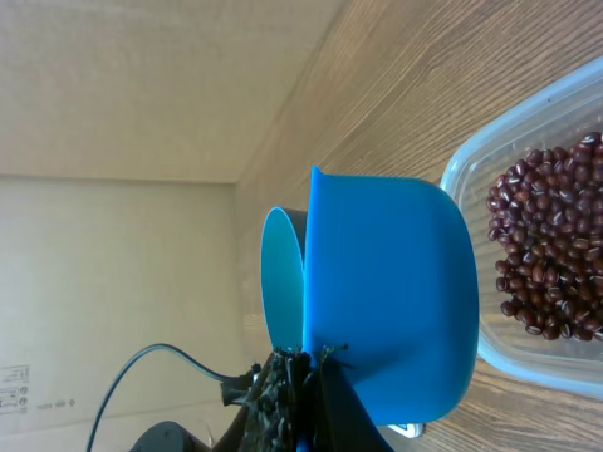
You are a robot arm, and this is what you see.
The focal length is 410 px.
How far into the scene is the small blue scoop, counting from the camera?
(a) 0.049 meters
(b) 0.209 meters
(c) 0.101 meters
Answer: (c) 0.101 meters
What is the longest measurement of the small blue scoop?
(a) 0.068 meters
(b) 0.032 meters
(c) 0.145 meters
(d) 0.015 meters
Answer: (a) 0.068 meters
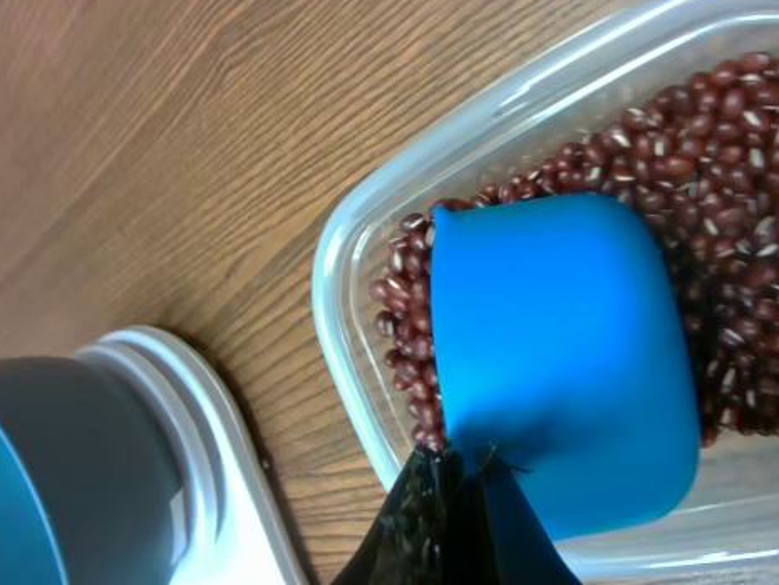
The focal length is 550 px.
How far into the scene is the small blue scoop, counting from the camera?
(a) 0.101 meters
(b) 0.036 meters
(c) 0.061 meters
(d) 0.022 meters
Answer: (a) 0.101 meters
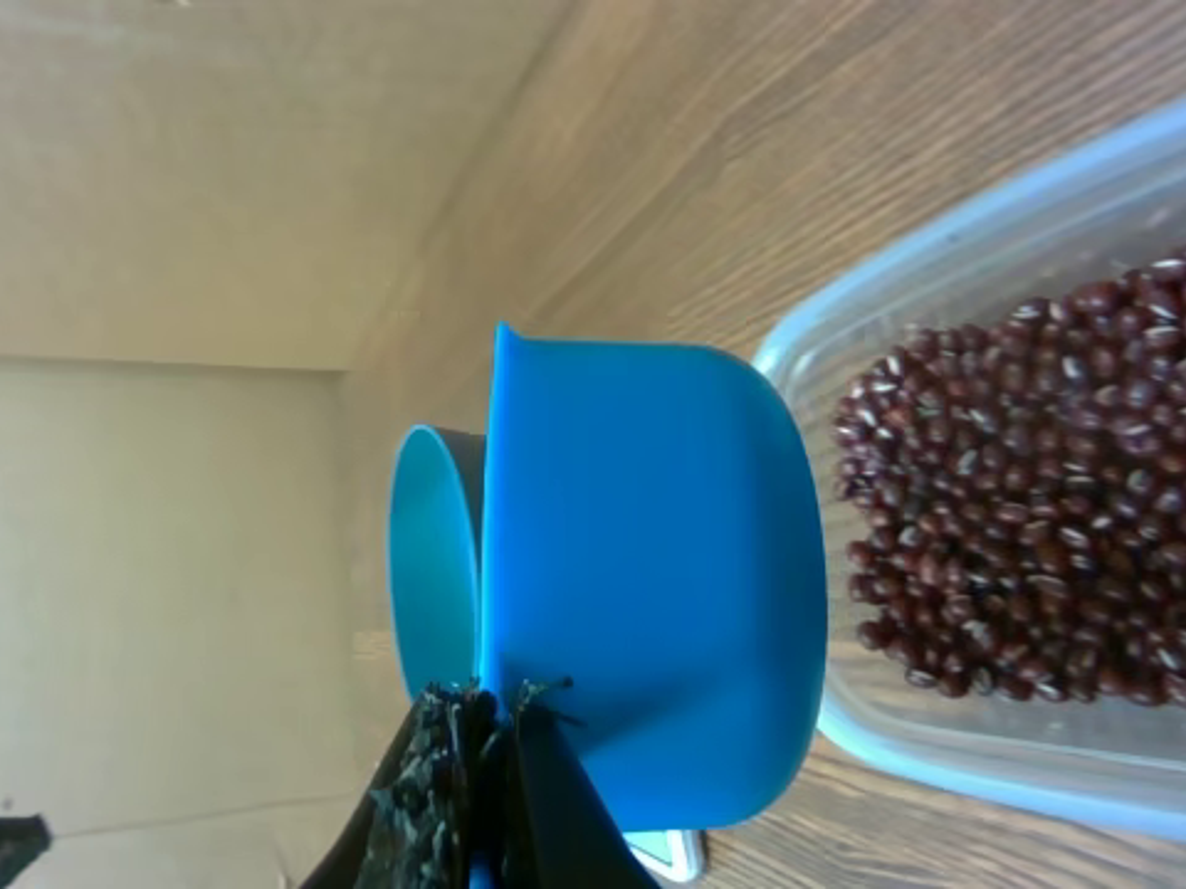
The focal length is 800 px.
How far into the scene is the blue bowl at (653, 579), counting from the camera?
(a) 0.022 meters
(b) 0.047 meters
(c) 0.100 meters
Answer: (c) 0.100 meters
